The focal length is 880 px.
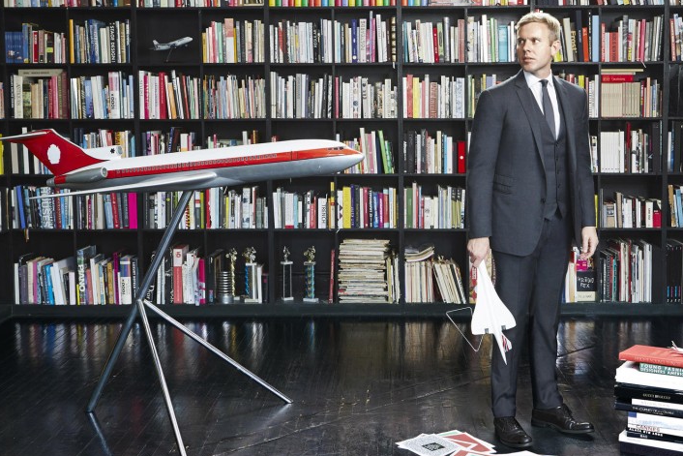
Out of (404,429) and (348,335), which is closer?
(404,429)

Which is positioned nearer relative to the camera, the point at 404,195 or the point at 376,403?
the point at 376,403

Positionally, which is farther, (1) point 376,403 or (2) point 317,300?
(2) point 317,300

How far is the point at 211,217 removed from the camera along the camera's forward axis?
20.3ft

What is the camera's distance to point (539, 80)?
3.60m

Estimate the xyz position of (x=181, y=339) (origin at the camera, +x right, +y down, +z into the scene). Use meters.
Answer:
(-0.99, 0.69, 5.55)

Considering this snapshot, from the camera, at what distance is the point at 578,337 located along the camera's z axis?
5.41 meters

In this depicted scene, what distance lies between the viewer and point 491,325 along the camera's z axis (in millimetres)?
3554

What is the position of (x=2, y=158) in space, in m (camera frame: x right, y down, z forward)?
(-2.34, -0.48, 6.21)

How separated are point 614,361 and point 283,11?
3243mm

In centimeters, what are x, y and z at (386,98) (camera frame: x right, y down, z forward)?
(31, -89, 604)

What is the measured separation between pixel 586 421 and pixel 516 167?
1.19 m

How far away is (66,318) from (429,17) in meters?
3.31

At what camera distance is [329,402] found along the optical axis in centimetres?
425

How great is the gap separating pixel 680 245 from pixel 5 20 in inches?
196

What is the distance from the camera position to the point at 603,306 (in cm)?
605

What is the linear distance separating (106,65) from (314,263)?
204 cm

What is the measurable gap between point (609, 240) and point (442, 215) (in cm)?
126

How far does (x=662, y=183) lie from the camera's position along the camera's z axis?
236 inches

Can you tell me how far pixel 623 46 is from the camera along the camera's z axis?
19.4 ft

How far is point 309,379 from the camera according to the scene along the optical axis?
465 cm
